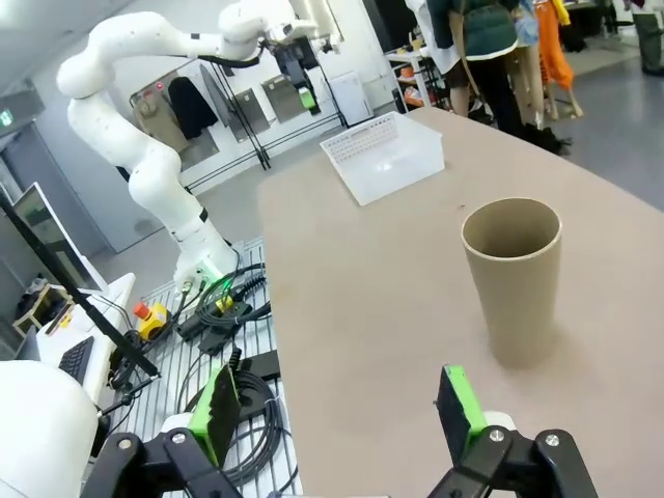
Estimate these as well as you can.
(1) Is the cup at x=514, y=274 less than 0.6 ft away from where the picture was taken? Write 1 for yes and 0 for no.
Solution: 0
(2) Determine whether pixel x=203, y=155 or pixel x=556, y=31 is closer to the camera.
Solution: Pixel x=556, y=31, it seems.
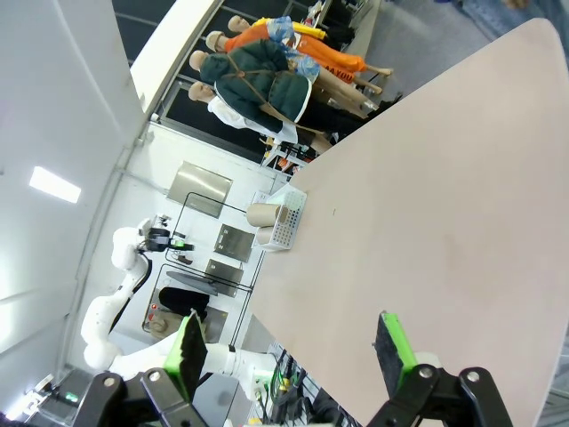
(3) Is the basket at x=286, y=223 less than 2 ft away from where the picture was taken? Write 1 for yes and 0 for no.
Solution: 0
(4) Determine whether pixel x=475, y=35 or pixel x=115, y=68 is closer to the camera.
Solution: Pixel x=475, y=35, it seems.
